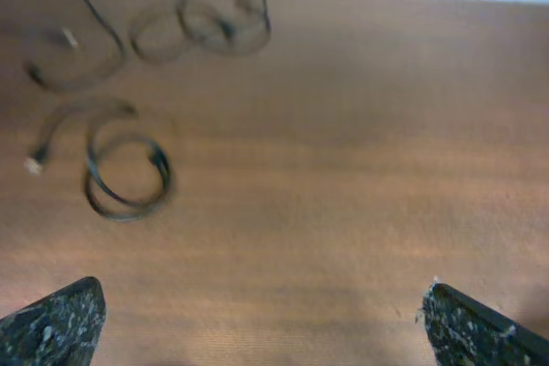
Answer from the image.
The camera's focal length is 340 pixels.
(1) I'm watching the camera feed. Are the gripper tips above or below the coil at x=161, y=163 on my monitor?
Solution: below
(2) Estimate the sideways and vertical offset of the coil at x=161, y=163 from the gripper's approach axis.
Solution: 15.1 cm left / 10.7 cm down
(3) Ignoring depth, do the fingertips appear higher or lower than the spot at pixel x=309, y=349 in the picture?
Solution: higher
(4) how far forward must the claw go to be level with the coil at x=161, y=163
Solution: about 34.7 cm
